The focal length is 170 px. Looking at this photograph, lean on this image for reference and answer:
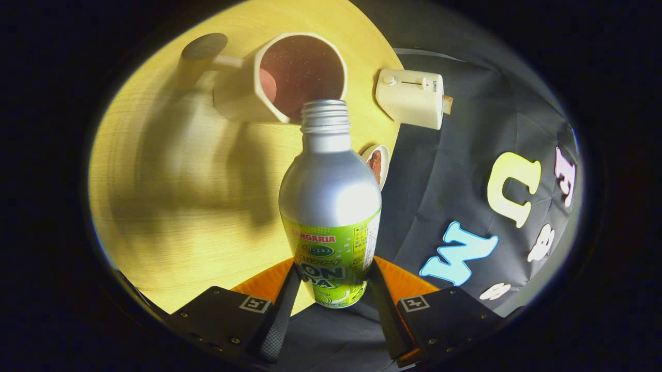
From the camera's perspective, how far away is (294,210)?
0.085m

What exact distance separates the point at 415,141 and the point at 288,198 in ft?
2.286

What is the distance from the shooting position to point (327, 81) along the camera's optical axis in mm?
139

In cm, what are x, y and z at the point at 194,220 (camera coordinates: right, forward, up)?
(-19.4, 16.9, -4.4)

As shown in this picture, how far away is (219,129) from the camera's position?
15.9cm

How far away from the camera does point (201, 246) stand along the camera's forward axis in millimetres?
185

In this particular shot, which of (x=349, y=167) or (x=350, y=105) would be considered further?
(x=350, y=105)

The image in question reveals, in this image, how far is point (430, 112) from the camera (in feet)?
1.059

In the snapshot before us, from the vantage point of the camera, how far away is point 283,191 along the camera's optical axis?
0.091 metres

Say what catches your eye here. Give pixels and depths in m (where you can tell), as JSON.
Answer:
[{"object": "wooden table", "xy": [165, 206]}, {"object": "silver aluminium bottle", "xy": [331, 196], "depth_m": 0.080}, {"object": "cream toaster", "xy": [411, 98], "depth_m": 0.313}, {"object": "small round coaster", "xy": [376, 164], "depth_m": 0.498}, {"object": "cream cup", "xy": [289, 77], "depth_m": 0.158}]

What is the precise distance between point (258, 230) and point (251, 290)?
0.202 meters

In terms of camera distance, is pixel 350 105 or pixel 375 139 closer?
pixel 350 105

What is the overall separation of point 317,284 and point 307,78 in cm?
23.3

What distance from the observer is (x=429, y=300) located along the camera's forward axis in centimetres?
6.3

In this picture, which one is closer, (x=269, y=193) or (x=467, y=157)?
(x=269, y=193)

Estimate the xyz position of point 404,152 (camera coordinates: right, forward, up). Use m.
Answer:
(0.288, 0.654, 0.196)

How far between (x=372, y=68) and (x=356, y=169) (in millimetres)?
439

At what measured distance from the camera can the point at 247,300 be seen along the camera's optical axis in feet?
0.213
